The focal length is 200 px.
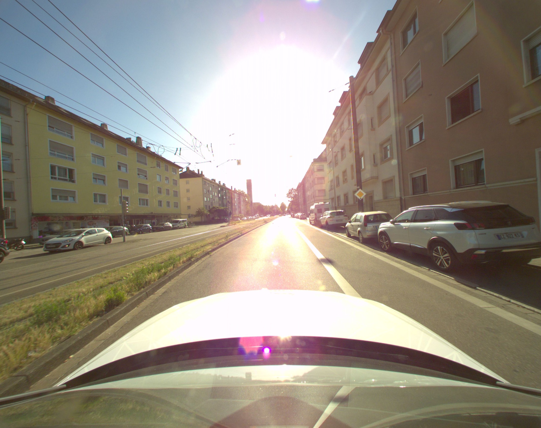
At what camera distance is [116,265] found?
6628 millimetres

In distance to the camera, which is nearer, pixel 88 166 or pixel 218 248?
pixel 218 248

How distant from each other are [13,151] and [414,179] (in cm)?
3643

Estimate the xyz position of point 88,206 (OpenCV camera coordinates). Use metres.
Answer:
(-25.41, -0.90, 27.68)

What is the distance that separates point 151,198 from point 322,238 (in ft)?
132

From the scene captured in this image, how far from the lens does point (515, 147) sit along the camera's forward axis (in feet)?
23.6

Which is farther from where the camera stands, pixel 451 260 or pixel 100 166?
pixel 100 166

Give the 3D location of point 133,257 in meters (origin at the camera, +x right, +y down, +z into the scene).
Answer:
(-5.88, 1.84, 8.43)

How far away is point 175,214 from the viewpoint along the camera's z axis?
49.9 m

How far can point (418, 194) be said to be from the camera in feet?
42.1

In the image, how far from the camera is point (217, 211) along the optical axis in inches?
2658

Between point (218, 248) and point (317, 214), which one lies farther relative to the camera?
point (317, 214)

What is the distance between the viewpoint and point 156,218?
4199 centimetres

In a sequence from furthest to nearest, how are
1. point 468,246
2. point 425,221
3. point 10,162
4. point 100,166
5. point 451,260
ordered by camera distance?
point 100,166 > point 10,162 > point 425,221 > point 451,260 > point 468,246

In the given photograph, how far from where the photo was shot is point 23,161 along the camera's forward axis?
68.7 feet

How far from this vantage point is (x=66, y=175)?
1013 inches

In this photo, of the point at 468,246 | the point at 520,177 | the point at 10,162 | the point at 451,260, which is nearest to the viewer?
the point at 468,246

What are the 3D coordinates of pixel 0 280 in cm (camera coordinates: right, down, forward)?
(-789, 193, 584)

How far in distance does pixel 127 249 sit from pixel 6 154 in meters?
21.0

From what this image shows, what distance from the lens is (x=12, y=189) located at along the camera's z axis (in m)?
20.1

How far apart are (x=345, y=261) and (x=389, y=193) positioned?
12.4m

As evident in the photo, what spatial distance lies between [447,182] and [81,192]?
38135mm

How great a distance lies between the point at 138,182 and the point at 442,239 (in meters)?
44.2
